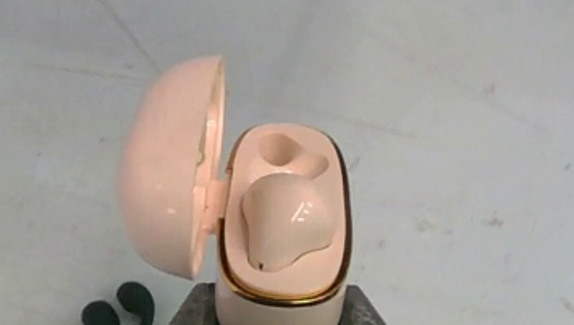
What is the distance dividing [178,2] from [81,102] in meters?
0.067

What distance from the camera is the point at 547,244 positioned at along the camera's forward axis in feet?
0.807

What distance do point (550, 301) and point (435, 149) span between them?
0.073 meters

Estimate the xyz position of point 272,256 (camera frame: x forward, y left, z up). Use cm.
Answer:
(10.8, 0.2, -1.5)

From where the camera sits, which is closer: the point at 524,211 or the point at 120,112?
the point at 524,211

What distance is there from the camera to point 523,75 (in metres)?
0.284

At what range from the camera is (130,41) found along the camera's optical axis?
13.10 inches

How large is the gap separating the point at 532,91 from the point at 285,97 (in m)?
0.101

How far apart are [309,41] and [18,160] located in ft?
0.456

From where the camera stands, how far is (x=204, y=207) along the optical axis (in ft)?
0.367

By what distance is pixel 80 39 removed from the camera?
0.339 meters

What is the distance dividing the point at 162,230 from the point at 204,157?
0.59 inches

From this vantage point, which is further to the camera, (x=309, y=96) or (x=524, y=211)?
(x=309, y=96)

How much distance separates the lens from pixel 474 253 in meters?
0.249

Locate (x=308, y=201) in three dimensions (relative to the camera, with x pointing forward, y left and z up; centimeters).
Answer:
(11.0, -0.3, -0.6)

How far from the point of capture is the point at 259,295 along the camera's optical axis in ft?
0.350

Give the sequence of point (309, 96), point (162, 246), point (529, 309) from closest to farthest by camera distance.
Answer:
1. point (162, 246)
2. point (529, 309)
3. point (309, 96)

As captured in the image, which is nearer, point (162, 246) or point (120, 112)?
point (162, 246)

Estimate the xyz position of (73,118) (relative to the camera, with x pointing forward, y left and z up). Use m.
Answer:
(0.315, 0.096, 0.019)

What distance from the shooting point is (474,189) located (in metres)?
0.262

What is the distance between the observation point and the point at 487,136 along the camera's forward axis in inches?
10.73

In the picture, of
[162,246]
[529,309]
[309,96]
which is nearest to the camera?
[162,246]

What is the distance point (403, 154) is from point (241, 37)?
0.096m
